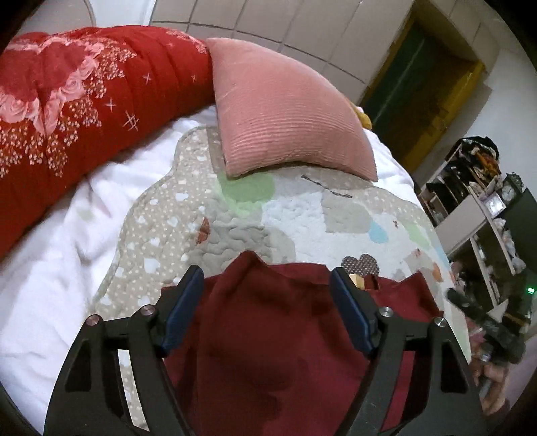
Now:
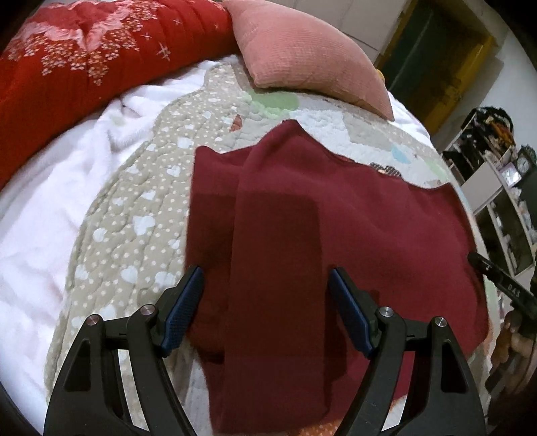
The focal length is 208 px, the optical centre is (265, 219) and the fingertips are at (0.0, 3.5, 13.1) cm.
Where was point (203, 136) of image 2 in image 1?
[170, 255]
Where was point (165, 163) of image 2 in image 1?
[135, 293]
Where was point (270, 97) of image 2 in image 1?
[242, 185]
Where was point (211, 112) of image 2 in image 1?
[177, 218]
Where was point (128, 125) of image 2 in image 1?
[96, 223]
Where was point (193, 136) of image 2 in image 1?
[159, 255]
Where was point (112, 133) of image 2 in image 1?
[81, 246]
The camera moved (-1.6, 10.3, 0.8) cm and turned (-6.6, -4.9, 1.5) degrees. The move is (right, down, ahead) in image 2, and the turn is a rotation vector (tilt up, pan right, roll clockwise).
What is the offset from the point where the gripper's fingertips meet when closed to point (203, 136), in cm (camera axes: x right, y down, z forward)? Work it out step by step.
Match in image 1: (170, 255)
Lens distortion: too large to triangulate
Estimated depth ≈ 20.0 cm
Right of the camera ≈ -6.5 cm
Down from the camera ≈ -8.7 cm
Offset = (right, down, depth) − fingertips = (-6.5, -8.7, 20.0) − (0.0, 3.5, 13.1) = (-6.5, -12.2, 6.9) cm
Is that point where the fingertips would close? no
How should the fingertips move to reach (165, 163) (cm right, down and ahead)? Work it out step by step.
Match in image 1: (135, 293)
Lens distortion: too large to triangulate
Estimated depth ≈ 16.6 cm
Right of the camera ≈ -8.9 cm
Down from the camera ≈ -5.0 cm
Offset = (right, down, depth) − fingertips = (-8.9, -5.0, 16.6) − (0.0, 3.5, 13.1) = (-8.9, -8.5, 3.5) cm
Is that point where the fingertips would close? no
